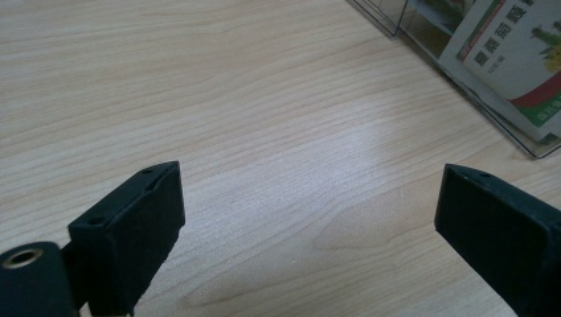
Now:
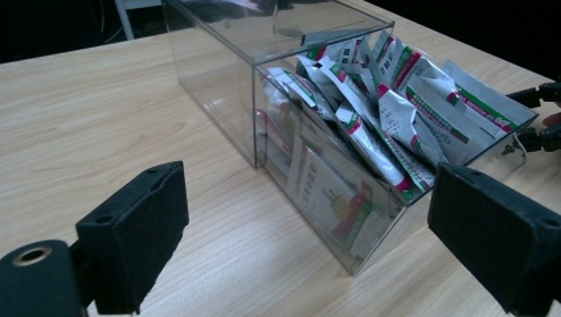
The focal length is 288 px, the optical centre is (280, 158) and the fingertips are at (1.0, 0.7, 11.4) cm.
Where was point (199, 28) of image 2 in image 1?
out of view
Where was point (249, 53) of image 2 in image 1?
out of view
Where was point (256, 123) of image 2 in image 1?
out of view
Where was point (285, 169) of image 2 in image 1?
[447, 29]
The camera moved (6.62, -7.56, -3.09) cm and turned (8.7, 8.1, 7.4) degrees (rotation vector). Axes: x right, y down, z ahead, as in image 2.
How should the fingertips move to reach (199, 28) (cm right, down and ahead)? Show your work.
Same point in image 1: out of view, so can't triangulate
Estimated depth ≈ 24.9 cm
Right of the camera ≈ -7.1 cm
Down from the camera ≈ -11.4 cm
From the fingertips = (right, down, depth) − fingertips = (-7.1, -11.4, 24.9) − (1.0, 0.7, 11.4) = (-8.1, -12.1, 13.5) cm
Is that point where the fingertips would close? no
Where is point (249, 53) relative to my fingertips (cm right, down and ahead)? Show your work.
Same point in image 1: out of view, so can't triangulate
Estimated depth ≈ 21.0 cm
Right of the camera = (x − centre x) × depth ÷ focal length = (249 − 280) × 21.0 ÷ 288 = -2.3 cm
Down from the camera = (y − centre y) × depth ÷ focal length = (53 − 158) × 21.0 ÷ 288 = -7.7 cm
From the fingertips = (right, down, depth) − fingertips = (-2.3, -7.7, 21.0) − (1.0, 0.7, 11.4) = (-3.3, -8.4, 9.6) cm
Is that point where the fingertips would close? no
